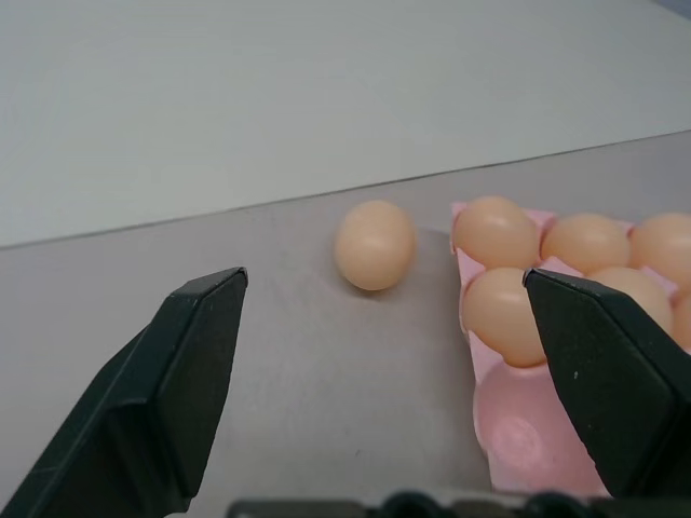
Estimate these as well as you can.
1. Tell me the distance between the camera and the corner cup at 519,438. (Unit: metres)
0.158 m
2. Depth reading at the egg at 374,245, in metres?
0.201 m
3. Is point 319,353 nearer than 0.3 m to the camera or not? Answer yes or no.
yes
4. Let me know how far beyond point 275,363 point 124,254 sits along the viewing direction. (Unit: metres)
0.033 m
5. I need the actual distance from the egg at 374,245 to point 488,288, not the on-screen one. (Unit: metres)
0.055 m
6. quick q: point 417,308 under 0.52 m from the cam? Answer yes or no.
yes
